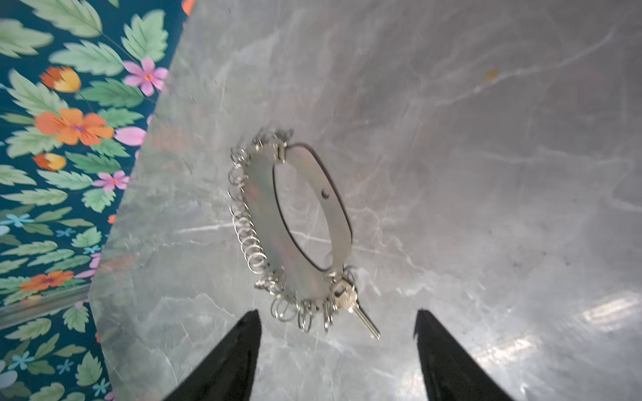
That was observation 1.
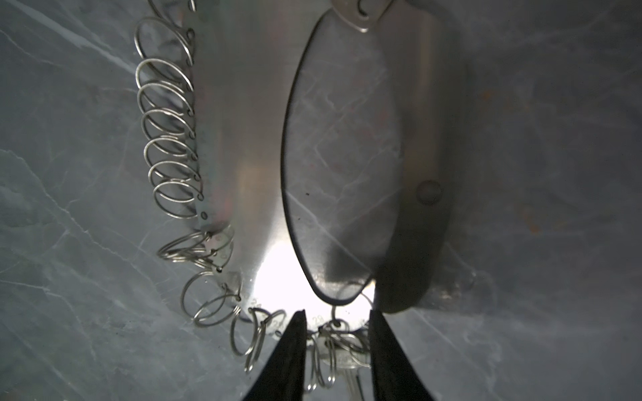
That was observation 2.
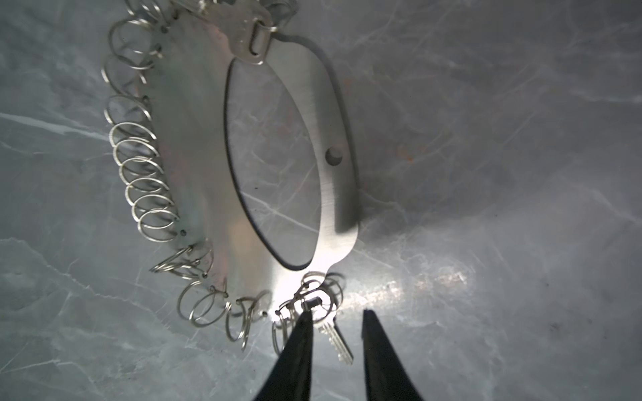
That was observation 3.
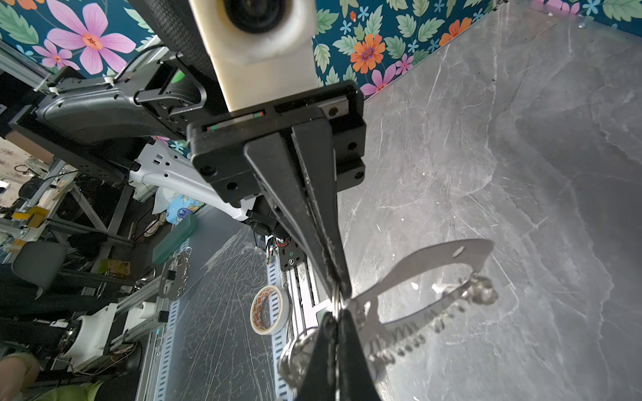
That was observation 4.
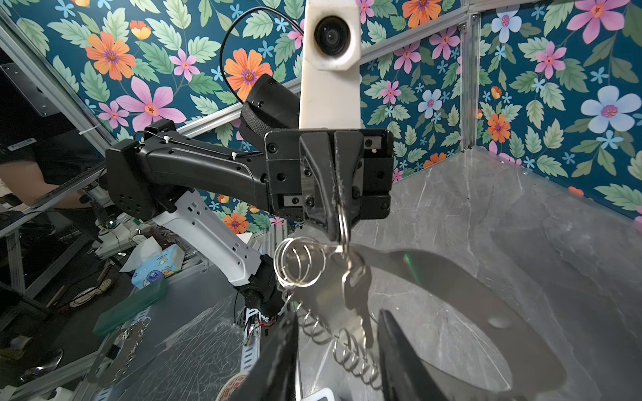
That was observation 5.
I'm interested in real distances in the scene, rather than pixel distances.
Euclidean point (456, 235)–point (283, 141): 0.524 metres
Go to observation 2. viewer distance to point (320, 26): 0.084 metres
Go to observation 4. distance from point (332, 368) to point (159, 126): 0.250 metres
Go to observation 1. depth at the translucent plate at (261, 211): 0.253 metres
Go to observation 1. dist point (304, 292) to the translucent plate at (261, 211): 0.095 metres
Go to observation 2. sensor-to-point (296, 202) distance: 0.104 metres
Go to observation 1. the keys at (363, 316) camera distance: 0.194 metres
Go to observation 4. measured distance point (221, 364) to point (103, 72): 0.684 metres
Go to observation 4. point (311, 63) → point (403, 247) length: 0.381 metres
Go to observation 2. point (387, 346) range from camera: 0.069 metres
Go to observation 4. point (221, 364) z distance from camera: 0.509 metres
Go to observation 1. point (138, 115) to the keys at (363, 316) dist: 0.489 metres
